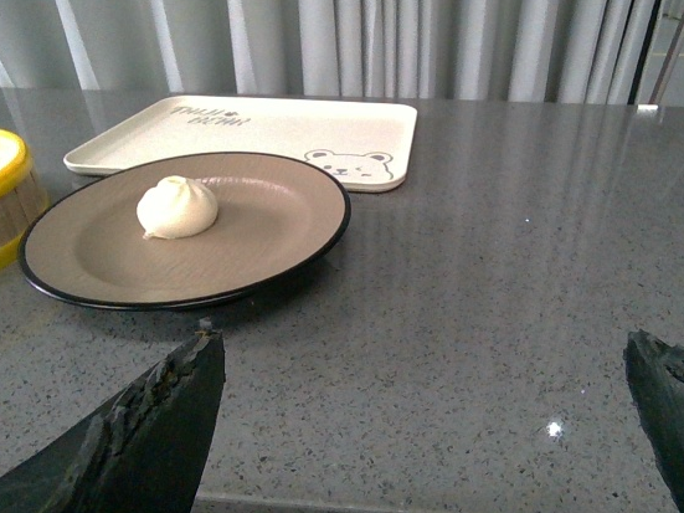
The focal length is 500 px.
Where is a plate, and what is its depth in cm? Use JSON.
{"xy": [85, 255], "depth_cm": 33.4}
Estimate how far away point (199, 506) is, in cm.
21.9
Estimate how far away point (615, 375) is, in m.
0.287
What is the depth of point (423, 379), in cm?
28.3
